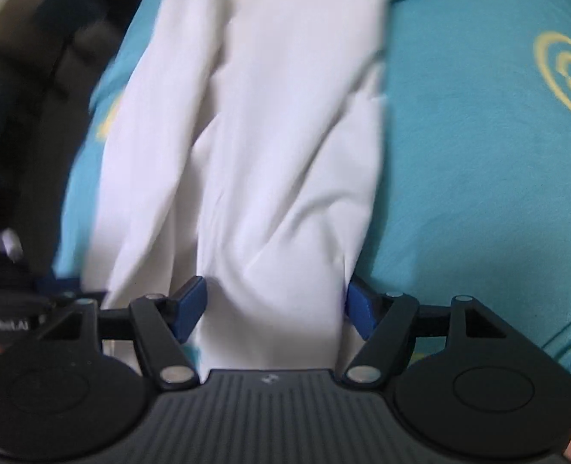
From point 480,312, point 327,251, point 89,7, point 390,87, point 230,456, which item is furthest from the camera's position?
point 89,7

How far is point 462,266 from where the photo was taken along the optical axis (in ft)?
0.52

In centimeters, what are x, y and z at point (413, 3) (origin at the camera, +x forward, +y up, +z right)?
(19.3, 18.0, 10.6)

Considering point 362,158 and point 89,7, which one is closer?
point 362,158

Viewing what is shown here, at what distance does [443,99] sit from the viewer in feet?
0.58

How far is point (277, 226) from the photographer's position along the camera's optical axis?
0.16 meters

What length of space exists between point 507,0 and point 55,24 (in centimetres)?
154.6

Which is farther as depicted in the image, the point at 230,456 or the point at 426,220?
the point at 426,220

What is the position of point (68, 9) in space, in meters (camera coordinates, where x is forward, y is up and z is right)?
(0.813, 0.866, -0.862)

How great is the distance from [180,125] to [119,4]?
119.1cm

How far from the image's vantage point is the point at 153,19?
0.31 meters

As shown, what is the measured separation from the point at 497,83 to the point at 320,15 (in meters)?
0.14

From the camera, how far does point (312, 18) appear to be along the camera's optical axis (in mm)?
195

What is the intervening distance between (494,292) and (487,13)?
0.21m

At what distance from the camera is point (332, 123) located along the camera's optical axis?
178 mm

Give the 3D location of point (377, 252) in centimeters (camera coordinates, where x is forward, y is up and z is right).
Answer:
(17.5, -1.2, 5.2)

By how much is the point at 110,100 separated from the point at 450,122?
0.33m

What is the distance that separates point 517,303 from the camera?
0.14 meters

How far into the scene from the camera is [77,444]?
0.03 metres

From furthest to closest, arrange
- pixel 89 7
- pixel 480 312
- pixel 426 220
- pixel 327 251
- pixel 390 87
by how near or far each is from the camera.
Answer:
pixel 89 7
pixel 390 87
pixel 426 220
pixel 327 251
pixel 480 312

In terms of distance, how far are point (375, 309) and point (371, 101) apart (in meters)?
0.13

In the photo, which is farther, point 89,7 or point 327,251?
point 89,7

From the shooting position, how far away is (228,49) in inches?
8.53
